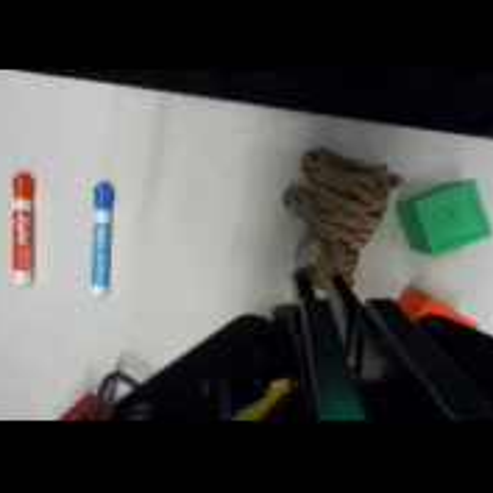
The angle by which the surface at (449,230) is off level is 3 deg.
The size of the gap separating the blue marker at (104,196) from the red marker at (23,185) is 73 mm.
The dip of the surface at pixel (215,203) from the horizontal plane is 0 deg.
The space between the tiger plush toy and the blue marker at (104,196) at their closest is 188 mm.
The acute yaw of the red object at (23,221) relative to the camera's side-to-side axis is 86 deg.
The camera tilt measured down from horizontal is 83 deg.
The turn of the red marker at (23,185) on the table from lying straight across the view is 87 deg.
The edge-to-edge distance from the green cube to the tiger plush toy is 20 mm.
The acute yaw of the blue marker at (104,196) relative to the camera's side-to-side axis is 85 deg.
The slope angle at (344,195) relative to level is 25 deg.
